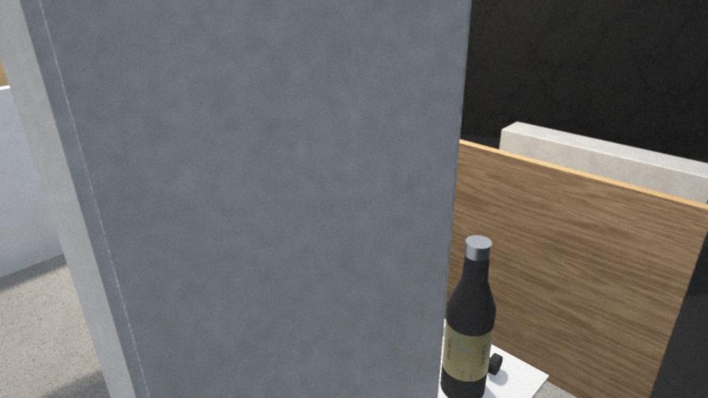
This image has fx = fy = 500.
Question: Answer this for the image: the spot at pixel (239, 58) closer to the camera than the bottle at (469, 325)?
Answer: yes

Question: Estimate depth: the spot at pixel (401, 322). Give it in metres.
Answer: about 0.481 metres

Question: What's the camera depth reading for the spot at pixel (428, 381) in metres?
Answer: about 0.554 metres

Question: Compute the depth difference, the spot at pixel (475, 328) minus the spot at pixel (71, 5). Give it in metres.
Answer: about 0.372 metres

